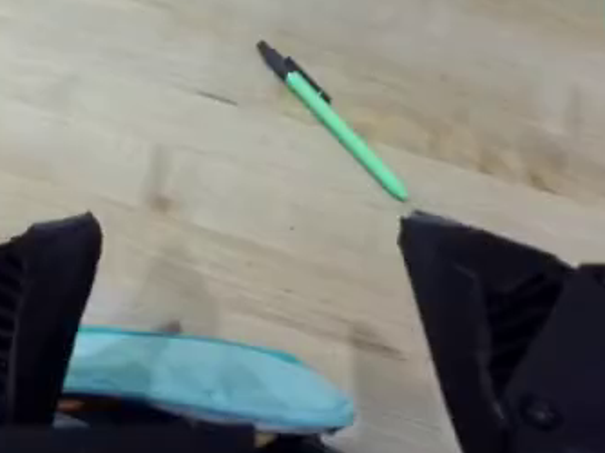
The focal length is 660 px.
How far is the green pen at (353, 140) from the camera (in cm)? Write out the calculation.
Actual size ~ 14.6 cm
Edges: (261, 41), (407, 198)
Size in the image = sqrt((407 - 261)**2 + (198 - 41)**2) = 214 px
Distance = focal length * actual size / size in the image = 660 * 14.6 / 214 = 45.0 cm
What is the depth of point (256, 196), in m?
0.42
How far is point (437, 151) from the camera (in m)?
0.45
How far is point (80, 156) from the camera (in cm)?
42.2
